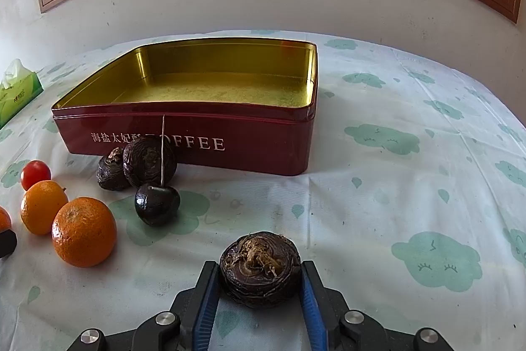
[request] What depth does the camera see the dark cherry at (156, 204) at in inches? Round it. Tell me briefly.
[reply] Roughly 5 in from the viewpoint.
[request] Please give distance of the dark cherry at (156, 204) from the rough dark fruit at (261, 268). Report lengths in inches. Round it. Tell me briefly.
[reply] Close to 3 in.
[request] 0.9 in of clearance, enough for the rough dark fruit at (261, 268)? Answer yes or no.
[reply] No.
